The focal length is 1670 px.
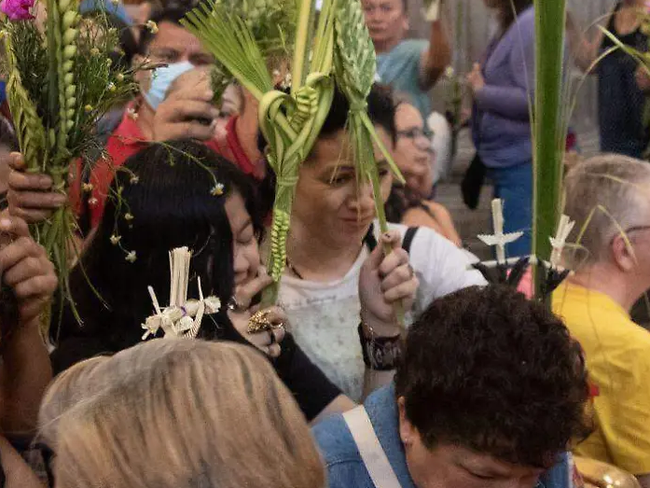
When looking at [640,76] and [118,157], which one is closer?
[118,157]

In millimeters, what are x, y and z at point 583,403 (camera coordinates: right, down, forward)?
(347, 214, 2227)

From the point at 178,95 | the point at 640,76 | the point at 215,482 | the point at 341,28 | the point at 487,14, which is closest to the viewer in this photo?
the point at 215,482

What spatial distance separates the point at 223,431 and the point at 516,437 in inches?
25.5

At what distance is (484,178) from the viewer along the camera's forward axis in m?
6.49

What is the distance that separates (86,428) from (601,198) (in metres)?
1.94

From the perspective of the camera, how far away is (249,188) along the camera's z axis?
3.12m

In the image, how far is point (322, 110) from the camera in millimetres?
2617

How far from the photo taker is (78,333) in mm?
2957

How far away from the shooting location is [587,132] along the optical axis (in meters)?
8.81

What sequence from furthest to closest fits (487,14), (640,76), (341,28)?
1. (487,14)
2. (640,76)
3. (341,28)

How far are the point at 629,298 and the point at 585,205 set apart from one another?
0.70 ft

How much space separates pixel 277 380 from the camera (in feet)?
5.54

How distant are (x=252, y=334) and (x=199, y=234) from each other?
0.84 ft

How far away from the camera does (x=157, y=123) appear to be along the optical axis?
138 inches

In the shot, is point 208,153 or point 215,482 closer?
point 215,482

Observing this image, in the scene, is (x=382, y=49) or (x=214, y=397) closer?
(x=214, y=397)

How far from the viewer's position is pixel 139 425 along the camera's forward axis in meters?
1.62

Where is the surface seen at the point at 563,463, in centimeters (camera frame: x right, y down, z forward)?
(35, 33, 247)

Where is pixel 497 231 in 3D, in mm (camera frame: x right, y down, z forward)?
(283, -20, 2724)

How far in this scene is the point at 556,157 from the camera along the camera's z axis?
101 inches

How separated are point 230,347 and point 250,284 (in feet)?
4.04

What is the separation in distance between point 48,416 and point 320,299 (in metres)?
1.50
